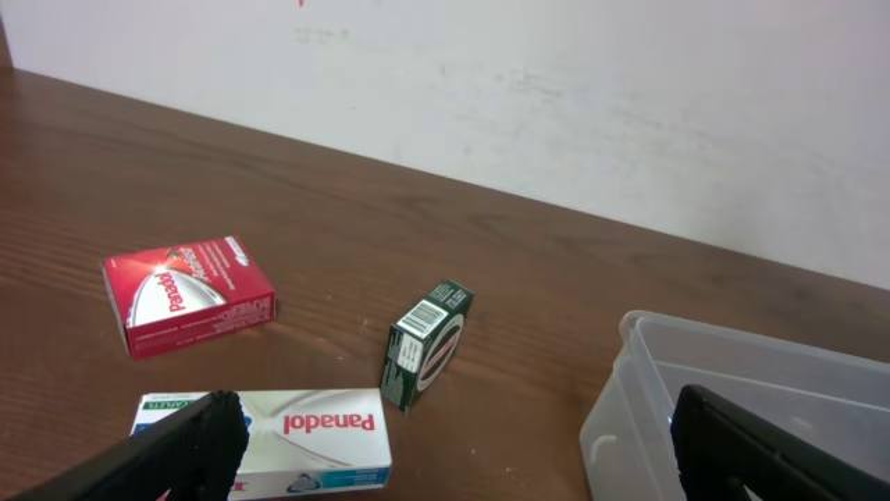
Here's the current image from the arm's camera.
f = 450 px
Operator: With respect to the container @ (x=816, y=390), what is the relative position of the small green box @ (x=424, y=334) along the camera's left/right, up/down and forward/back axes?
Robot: Left: 24.8 centimetres; up: 4.0 centimetres; back: 2.4 centimetres
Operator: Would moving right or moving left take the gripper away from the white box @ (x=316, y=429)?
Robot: Right
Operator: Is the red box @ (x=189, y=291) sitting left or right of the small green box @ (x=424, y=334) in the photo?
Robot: Left
